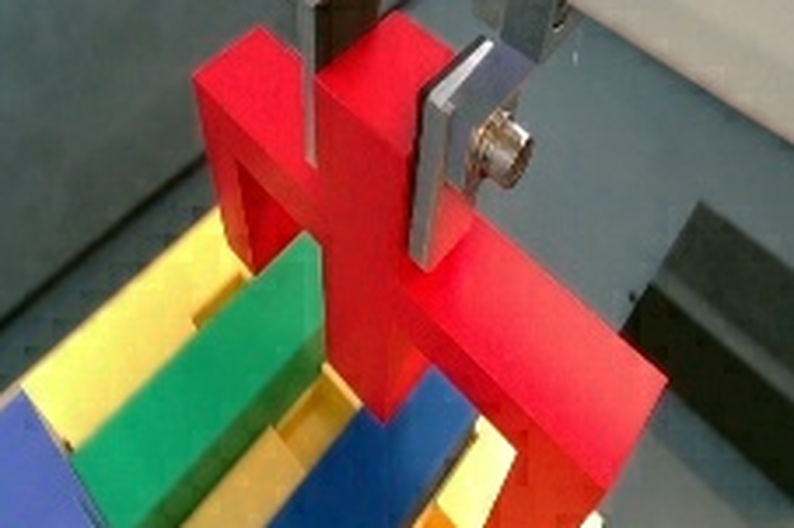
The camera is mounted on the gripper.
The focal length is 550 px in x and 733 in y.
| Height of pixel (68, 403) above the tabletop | 2.1 inches |
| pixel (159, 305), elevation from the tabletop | 2.1 inches |
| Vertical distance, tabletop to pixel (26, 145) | 2.1 inches |
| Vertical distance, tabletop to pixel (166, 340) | 2.1 inches |
